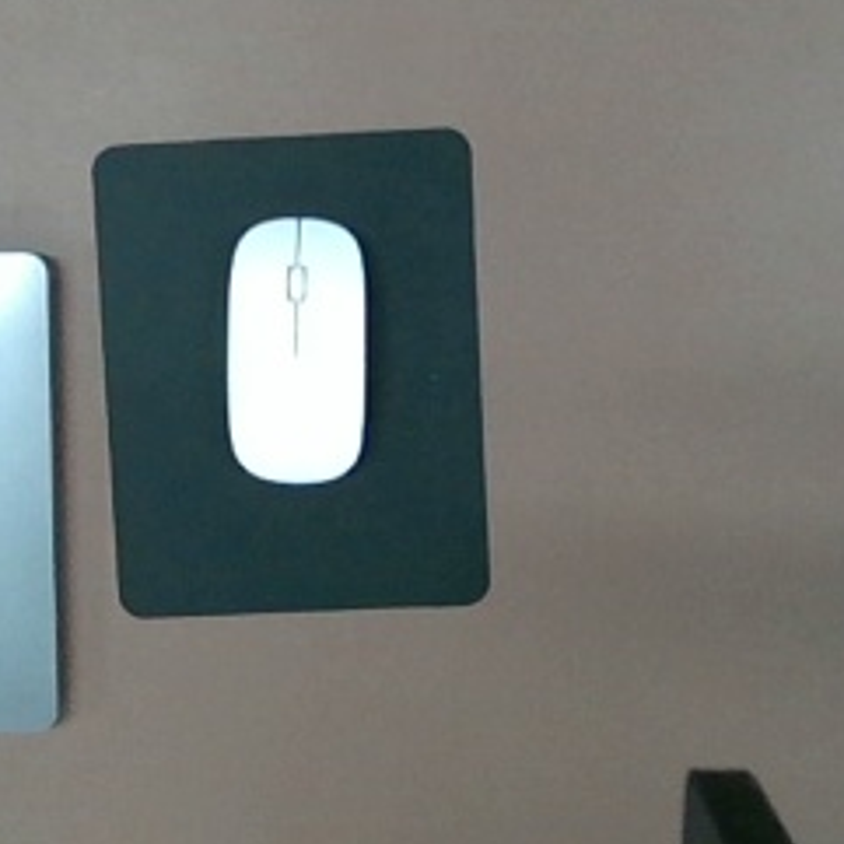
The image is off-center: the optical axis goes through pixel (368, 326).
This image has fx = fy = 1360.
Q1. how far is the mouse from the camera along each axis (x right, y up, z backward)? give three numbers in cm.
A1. (-2.9, 2.5, -57.2)

